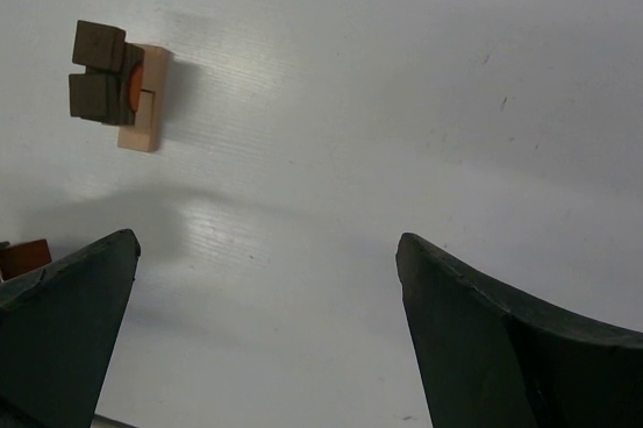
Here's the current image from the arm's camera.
**Question:** Looking at the picture, what's the actual width of the dark brown block seen at x=100, y=42? Use meters. Reply in plain English.
**Answer:** Measured across, the dark brown block seen at x=100, y=42 comes to 0.033 metres.

**Question:** Estimate depth: the dark brown block seen at x=100, y=42. Use meters. Reply in plain English.
**Answer:** From where the picture was taken, the dark brown block seen at x=100, y=42 is about 0.310 metres away.

